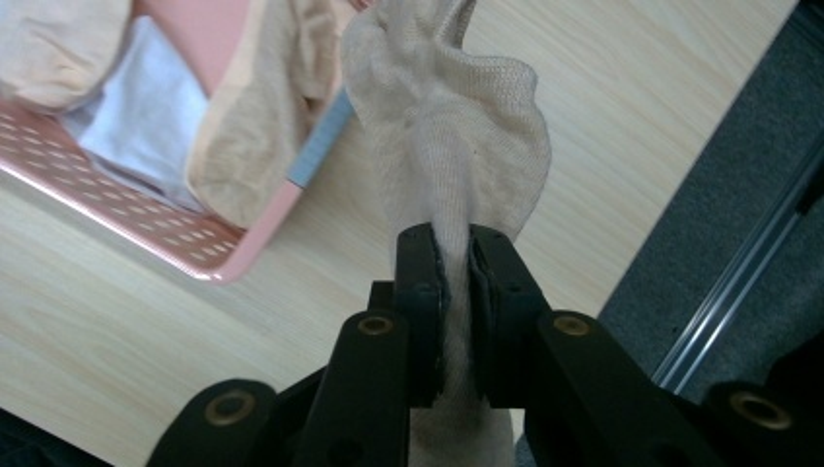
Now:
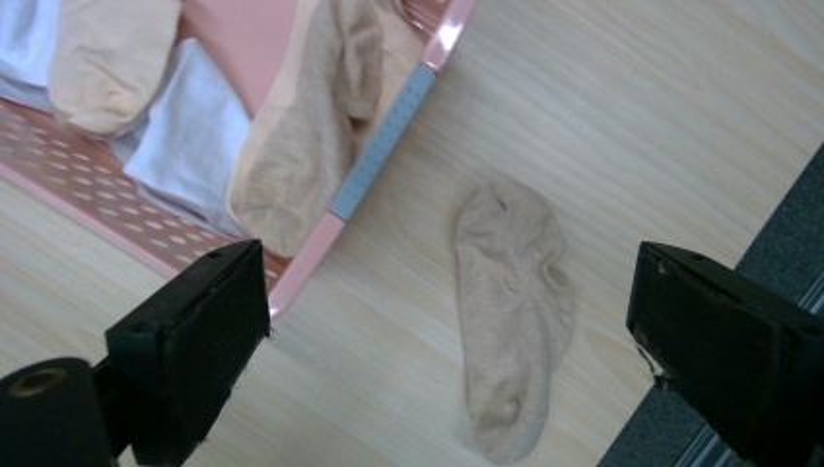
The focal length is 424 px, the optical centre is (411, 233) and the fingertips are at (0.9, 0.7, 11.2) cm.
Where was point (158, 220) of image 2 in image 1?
[115, 192]
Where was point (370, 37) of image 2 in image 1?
[323, 23]
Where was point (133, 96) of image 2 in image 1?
[85, 71]
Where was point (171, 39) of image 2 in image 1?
[126, 16]
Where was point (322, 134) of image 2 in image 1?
[278, 112]
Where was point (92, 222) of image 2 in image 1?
[50, 188]
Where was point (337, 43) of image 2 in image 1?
[292, 26]
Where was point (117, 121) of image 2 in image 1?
[69, 95]
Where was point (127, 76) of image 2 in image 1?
[79, 51]
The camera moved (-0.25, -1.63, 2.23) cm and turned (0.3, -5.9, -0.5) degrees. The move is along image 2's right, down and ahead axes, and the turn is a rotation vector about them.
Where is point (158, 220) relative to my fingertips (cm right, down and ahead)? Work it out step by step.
Match in image 1: (115, 192)
Lens distortion: small
Corrected for the turn = (115, 192) rotated by (-0.3, 5.9, 0.5) degrees = (176, 194)
Parallax in y = 194 - 220 = -26 px
Pixels from centre = 194 - 233 = -39 px
Depth = (focal length * move down - pixels from centre * move ahead) / parallax = (424 * (-1.63) - (-39) * 2.23) / (-26) = (-691.12 - (-86.97)) / (-26) = -604.15 / (-26) = 23.2 cm
Right of the camera ~ -14.0 cm
Down from the camera ~ -0.7 cm
Offset = (right, down, depth) - fingertips = (-14.0, -0.7, 23.2) - (0.9, 0.7, 11.2) = (-14.9, -1.4, 12.0) cm
If I closed now, would that point be between the fingertips? no
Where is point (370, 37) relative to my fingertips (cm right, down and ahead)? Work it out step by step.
Match in image 1: (323, 23)
Lens distortion: small
Corrected for the turn = (323, 23) rotated by (-0.3, 5.9, 0.5) degrees = (370, 28)
Parallax in y = 28 - 37 = -9 px, too small to triangulate
Depth by eye ~ 25.2 cm
Right of the camera = (x - centre x) * depth / focal length = (370 - 411) * 25.2 / 424 = -2.4 cm
Down from the camera = (y - centre y) * depth / focal length = (37 - 233) * 25.2 / 424 = -11.6 cm
Offset = (right, down, depth) - fingertips = (-2.4, -11.6, 25.2) - (0.9, 0.7, 11.2) = (-3.3, -12.3, 14.0) cm
If I closed now, would that point be between the fingertips? no
